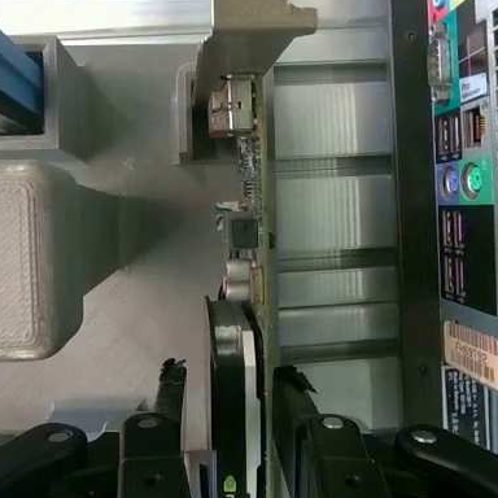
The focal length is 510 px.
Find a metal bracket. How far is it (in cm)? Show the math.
Location: (257, 21)
Edge pixels: (213, 30), (313, 33)
Size in the image = √((313 - 213)² + (33 - 30)²) = 100 px
Physical size ≈ 1.9 cm
Distance = focal length · physical size / size in the image = 510 · 1.9 / 100 = 9.7 cm
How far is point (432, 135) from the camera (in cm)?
19.9
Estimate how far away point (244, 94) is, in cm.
13.2
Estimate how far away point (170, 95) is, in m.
0.210
